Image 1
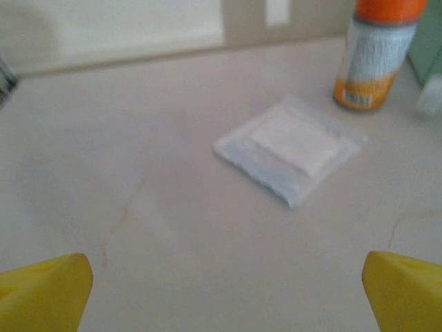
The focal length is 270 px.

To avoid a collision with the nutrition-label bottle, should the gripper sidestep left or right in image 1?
Left

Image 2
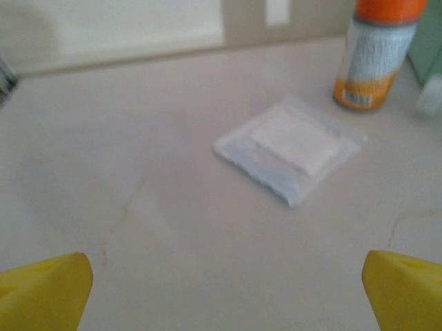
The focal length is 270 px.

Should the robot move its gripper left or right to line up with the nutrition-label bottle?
Right

